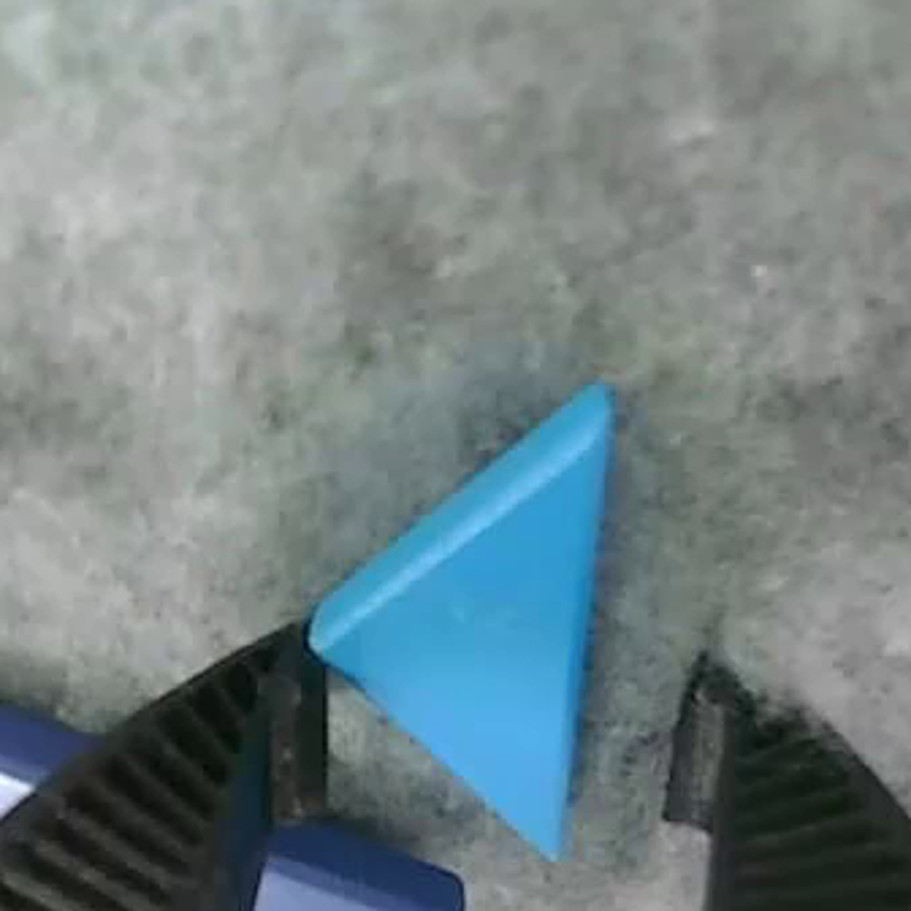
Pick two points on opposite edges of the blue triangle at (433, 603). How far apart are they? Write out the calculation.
Real size ~ 2.2 cm
Edge pixels: (336, 592), (589, 622)
Size in pixels = sqrt((589 - 336)**2 + (622 - 592)**2) = 255 px
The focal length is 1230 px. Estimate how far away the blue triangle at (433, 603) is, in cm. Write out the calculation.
Depth = focal length * real size / size in pixels = 1230 * 2.2 / 255 = 10.6 cm
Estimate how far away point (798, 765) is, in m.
0.102
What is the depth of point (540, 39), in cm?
8.9
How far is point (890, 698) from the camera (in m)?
0.115
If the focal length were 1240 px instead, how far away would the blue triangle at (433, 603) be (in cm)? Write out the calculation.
Depth = focal length * real size / size in pixels = 1240 * 2.2 / 255 = 10.7 cm
